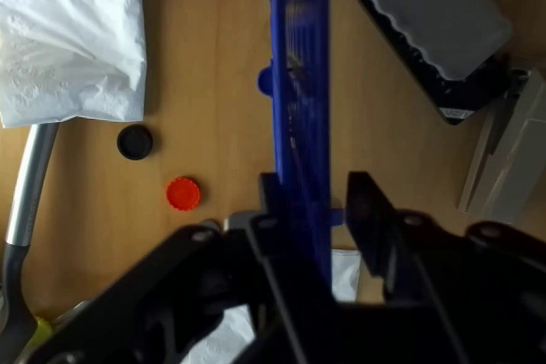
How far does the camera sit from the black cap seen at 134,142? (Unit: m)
Approx. 0.394m
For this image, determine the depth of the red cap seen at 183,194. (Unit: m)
Approx. 0.407m
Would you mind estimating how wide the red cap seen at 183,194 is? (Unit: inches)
Approx. 1.3in
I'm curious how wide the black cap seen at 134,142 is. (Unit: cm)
Approx. 3.3cm
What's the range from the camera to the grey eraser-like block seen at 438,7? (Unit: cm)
Approx. 32.3cm
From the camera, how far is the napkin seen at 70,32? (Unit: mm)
Approx. 374mm
